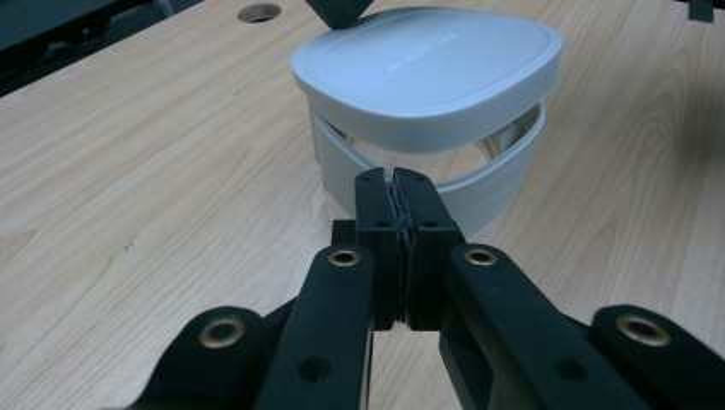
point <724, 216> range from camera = 22 cm
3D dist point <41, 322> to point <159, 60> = 27 cm
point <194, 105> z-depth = 32 cm
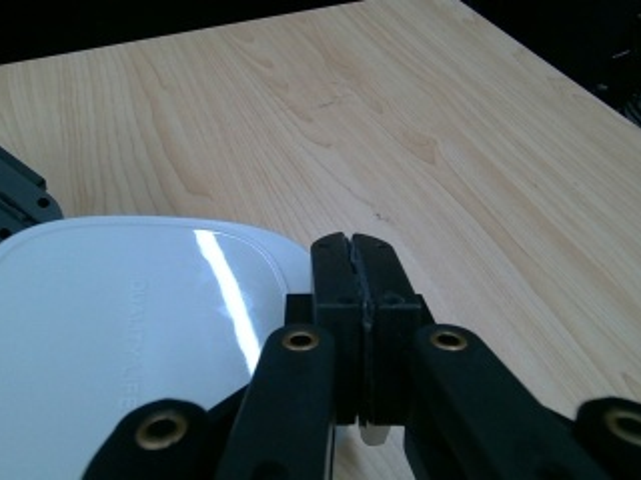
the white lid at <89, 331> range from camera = 9 cm
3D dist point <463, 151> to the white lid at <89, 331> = 30 cm
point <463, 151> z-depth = 33 cm
